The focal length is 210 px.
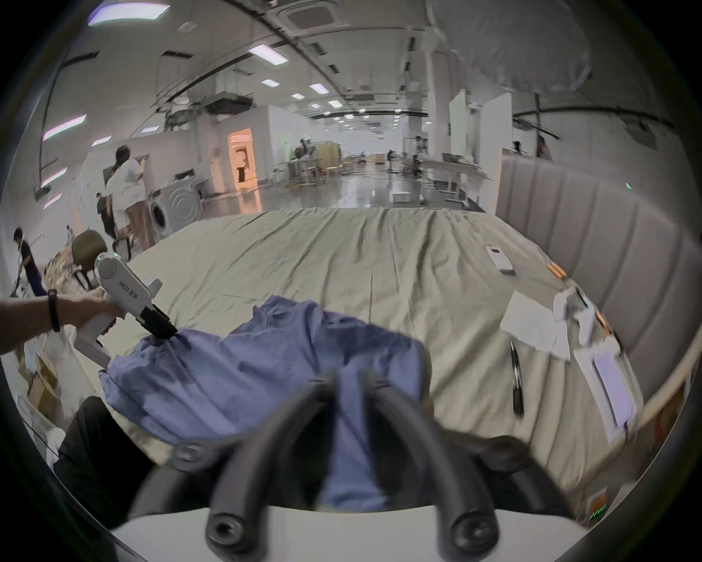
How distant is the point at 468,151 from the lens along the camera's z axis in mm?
2791

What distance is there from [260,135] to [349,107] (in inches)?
127.95

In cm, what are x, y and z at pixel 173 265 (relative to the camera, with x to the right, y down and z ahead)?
(-67.4, -5.9, 59.3)

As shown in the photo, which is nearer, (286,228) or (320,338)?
(320,338)

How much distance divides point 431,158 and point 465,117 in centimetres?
233.7

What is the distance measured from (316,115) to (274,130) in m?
1.646

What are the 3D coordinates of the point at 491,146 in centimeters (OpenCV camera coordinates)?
(200.8, -193.5, 211.0)

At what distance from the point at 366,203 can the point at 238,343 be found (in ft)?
10.659

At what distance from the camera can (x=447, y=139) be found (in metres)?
4.298

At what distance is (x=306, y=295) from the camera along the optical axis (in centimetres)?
42.8

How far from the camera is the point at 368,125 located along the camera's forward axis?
5.918 meters

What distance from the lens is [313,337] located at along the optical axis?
0.324 meters

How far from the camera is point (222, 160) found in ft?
18.810

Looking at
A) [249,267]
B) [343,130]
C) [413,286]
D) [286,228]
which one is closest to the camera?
[413,286]

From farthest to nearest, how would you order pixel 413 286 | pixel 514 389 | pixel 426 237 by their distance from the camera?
pixel 426 237 → pixel 413 286 → pixel 514 389

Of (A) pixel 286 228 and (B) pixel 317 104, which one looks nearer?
(A) pixel 286 228

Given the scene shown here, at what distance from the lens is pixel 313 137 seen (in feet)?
20.268

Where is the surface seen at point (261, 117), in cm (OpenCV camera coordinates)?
(-299.6, -547.4, 510.6)

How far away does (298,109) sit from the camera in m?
5.663

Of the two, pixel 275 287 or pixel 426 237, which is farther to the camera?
pixel 426 237

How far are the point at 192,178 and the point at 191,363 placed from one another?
2.989 meters

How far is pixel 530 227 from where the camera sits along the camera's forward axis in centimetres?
61.9

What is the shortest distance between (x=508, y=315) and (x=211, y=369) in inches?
21.83
